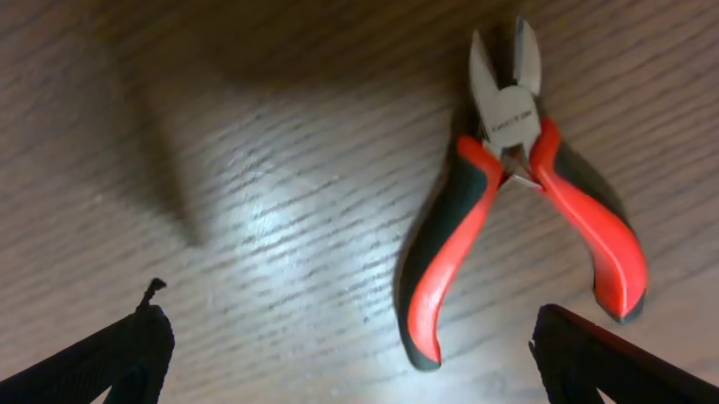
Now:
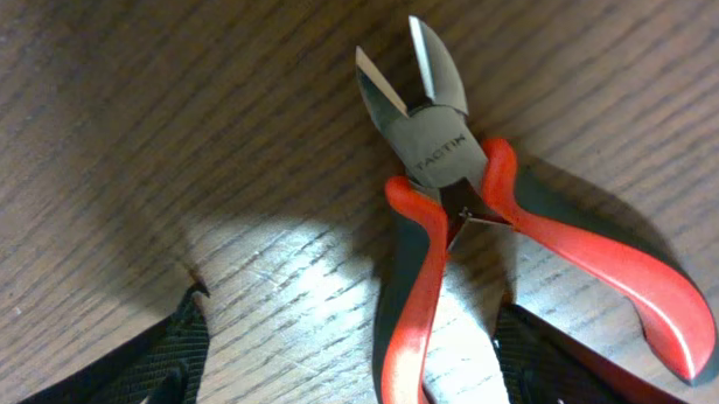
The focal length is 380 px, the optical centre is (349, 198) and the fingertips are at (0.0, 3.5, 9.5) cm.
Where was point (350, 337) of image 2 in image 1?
[385, 262]
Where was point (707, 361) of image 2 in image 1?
[634, 305]
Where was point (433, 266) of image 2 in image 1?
[480, 209]
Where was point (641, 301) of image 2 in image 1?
[612, 261]
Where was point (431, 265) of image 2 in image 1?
[479, 208]
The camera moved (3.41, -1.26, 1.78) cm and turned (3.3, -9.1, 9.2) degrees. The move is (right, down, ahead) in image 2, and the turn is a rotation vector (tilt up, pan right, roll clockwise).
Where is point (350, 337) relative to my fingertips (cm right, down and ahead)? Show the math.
Match in image 1: (385, 262)
Lens distortion: small
Corrected for the turn = (385, 262) rotated by (-3.3, 9.1, -9.2) degrees = (460, 275)
Disparity in x = 460 - 350 = 110 px
Pixels from centre = 460 - 349 = 111 px
Depth = (focal length * move right - pixels from centre * move ahead) / disparity = (380 * 3.41 - 111 * 1.78) / 110 = (1295.8 - 197.58) / 110 = 1098.22 / 110 = 10.0 cm
Right of the camera = (x - centre x) * depth / focal length = (350 - 349) * 10.0 / 380 = 0.0 cm
Down from the camera = (y - centre y) * depth / focal length = (337 - 198) * 10.0 / 380 = 3.7 cm
From the fingertips = (right, down, depth) - fingertips = (0.0, 3.7, 10.0) - (0.0, 3.5, 9.5) = (0.0, 0.2, 0.5) cm
Between the fingers? yes
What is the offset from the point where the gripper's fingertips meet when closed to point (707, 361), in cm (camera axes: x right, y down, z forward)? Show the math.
Match in image 1: (634, 305)
Lens distortion: small
Corrected for the turn = (634, 305) rotated by (-3.3, 9.1, -9.2) degrees = (767, 287)
Disparity in y = 287 - 361 = -74 px
Pixels from centre = 287 - 198 = 89 px
Depth = (focal length * move down - pixels from centre * move ahead) / disparity = (380 * (-1.26) - 89 * 1.78) / (-74) = (-478.8 - 158.42) / (-74) = -637.22 / (-74) = 8.6 cm
Right of the camera = (x - centre x) * depth / focal length = (707 - 349) * 8.6 / 380 = 8.1 cm
Down from the camera = (y - centre y) * depth / focal length = (361 - 198) * 8.6 / 380 = 3.7 cm
From the fingertips = (right, down, depth) - fingertips = (8.1, 3.7, 8.6) - (0.0, 3.5, 9.5) = (8.1, 0.2, -0.9) cm
Between the fingers? no
